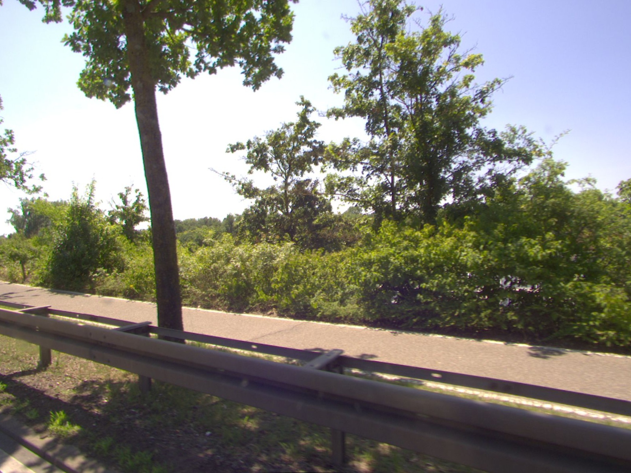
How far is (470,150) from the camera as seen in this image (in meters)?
8.68

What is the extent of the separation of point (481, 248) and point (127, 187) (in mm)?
17238

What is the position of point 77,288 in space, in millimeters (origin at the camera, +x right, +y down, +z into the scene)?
(-7107, 1488, 11260)

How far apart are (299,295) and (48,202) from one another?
1510 centimetres

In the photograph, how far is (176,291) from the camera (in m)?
4.16

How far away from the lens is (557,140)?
20.8 feet

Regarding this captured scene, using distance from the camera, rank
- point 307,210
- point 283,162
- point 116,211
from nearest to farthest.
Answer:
point 283,162, point 307,210, point 116,211

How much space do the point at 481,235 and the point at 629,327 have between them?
2.08 meters

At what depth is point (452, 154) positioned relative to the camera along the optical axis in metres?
8.46

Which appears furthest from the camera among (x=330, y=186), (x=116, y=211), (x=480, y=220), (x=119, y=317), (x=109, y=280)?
(x=116, y=211)

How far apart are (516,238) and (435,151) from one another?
2798 mm

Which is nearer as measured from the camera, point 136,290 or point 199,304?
point 199,304

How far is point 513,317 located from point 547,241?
1157mm

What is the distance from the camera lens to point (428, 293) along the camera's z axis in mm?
6218

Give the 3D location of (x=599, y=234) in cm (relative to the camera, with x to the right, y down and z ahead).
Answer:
(391, -2, 549)

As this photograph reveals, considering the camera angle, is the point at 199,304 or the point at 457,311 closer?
the point at 457,311

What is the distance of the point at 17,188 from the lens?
35.7 feet

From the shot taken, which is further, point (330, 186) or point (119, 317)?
point (330, 186)

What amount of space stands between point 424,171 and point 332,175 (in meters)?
2.66

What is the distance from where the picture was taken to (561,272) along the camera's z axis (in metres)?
5.31

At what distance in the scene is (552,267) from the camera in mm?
5644

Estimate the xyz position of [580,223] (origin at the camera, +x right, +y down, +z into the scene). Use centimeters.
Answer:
(366, -17, 550)

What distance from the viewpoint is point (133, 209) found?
19.0 metres
